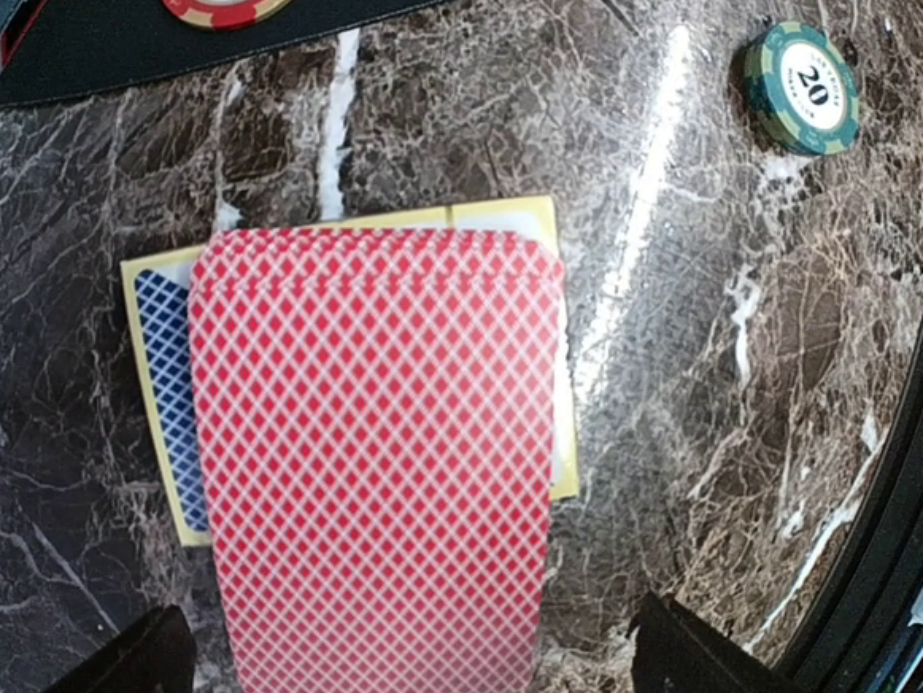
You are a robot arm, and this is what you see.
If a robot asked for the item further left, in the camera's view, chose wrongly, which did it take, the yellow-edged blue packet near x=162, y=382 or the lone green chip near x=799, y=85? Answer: the lone green chip
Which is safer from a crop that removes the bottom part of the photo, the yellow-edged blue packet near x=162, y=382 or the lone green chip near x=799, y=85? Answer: the lone green chip
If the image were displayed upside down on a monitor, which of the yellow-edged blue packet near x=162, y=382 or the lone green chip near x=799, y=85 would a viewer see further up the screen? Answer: the yellow-edged blue packet
